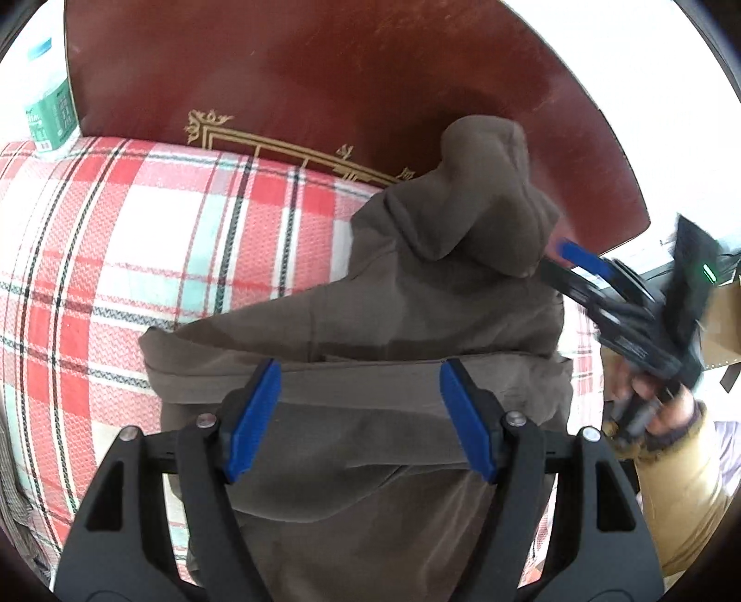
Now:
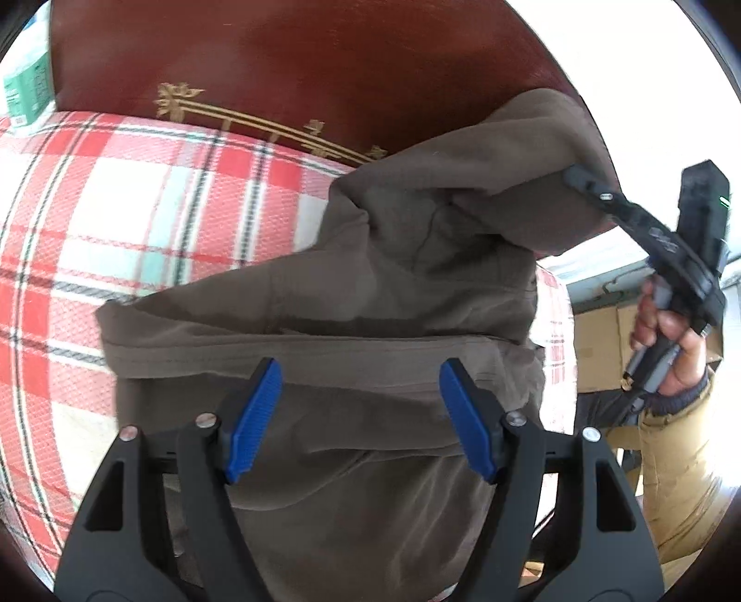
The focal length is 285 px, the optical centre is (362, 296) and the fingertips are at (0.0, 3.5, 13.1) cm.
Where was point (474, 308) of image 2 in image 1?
[504, 326]
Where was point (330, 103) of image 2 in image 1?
[356, 126]
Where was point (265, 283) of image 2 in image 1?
[304, 309]
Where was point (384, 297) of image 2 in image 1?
[416, 319]
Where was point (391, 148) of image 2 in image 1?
[418, 169]
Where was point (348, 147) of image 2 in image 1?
[379, 170]
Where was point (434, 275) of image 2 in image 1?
[465, 296]
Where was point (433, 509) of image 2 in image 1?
[462, 520]
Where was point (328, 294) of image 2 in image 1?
[363, 319]
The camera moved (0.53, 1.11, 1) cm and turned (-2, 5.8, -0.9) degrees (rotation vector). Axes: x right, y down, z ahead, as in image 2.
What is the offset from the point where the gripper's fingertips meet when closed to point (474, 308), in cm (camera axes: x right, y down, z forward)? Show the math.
Same point in image 1: (504, 326)
Lens distortion: too large to triangulate
Estimated depth ≈ 24.6 cm
Right of the camera ≈ 10.1 cm
Down from the camera ≈ 1.1 cm
Offset = (right, down, depth) − fingertips = (10.1, 1.1, 24.6) − (0.0, 3.5, 13.1) = (10.1, -2.4, 11.5) cm
Between the fingers? no
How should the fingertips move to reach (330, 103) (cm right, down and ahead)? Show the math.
Same point in image 1: (356, 126)
Lens distortion: too large to triangulate
Estimated depth ≈ 21.8 cm
Right of the camera ≈ -3.0 cm
Down from the camera ≈ -17.7 cm
Offset = (right, down, depth) − fingertips = (-3.0, -17.7, 21.8) − (0.0, 3.5, 13.1) = (-3.0, -21.2, 8.7) cm
Between the fingers? no
